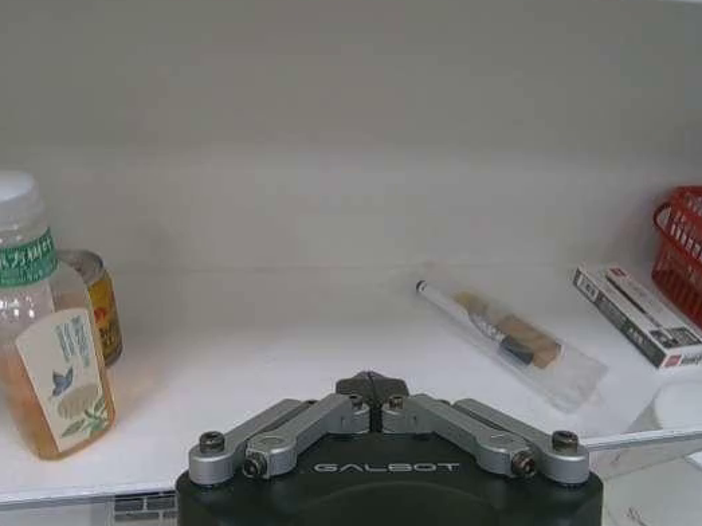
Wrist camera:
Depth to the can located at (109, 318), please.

approximately 0.421 meters

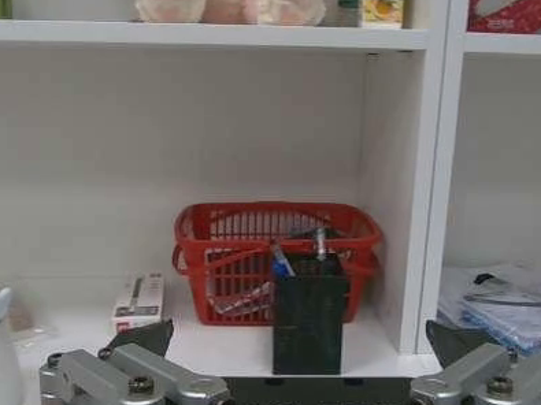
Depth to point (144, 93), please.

approximately 0.731 meters

